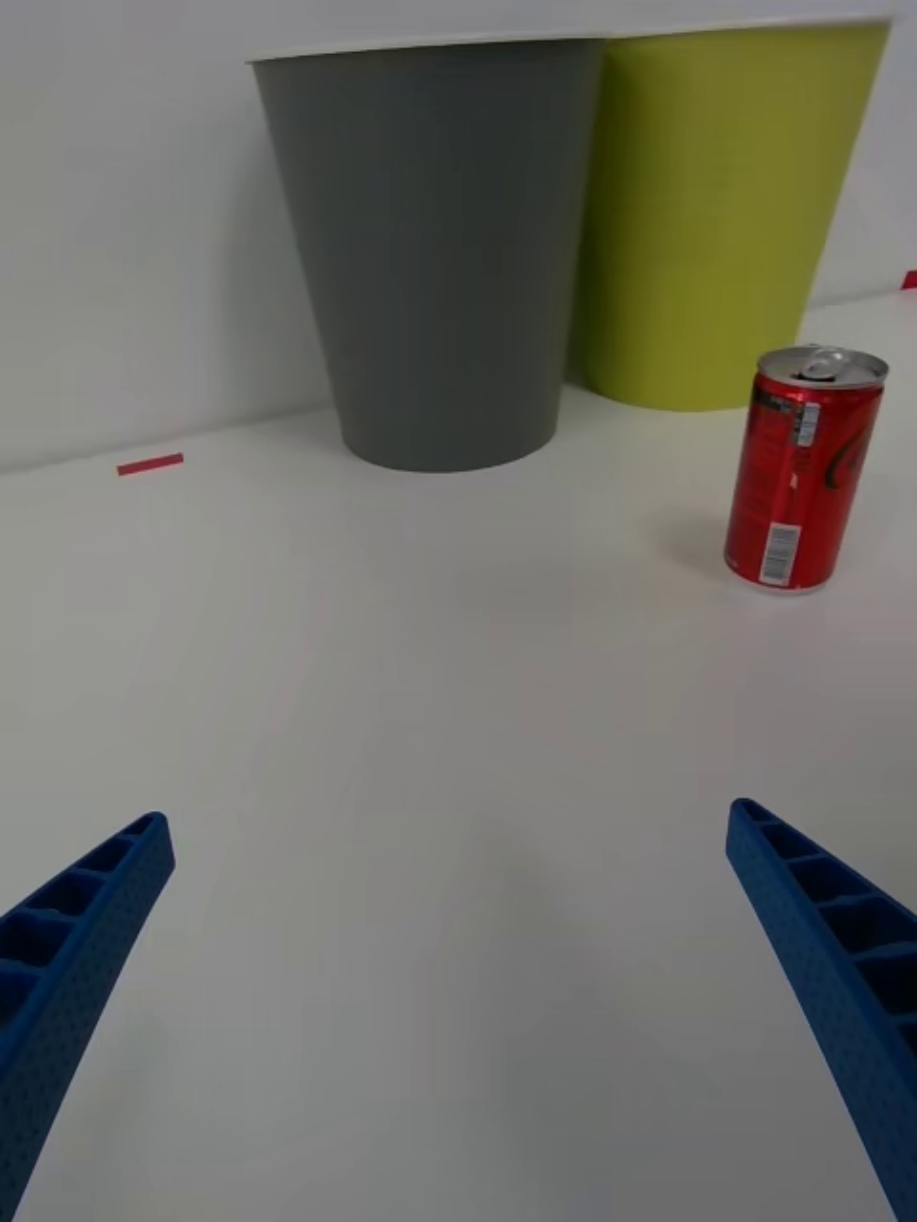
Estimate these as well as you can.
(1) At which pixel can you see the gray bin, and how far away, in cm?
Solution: (436, 251), 40.8 cm
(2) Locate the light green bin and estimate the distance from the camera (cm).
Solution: (726, 201), 46.2 cm
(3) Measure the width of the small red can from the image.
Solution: 5.0 cm.
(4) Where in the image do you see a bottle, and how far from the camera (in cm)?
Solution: Not in view.
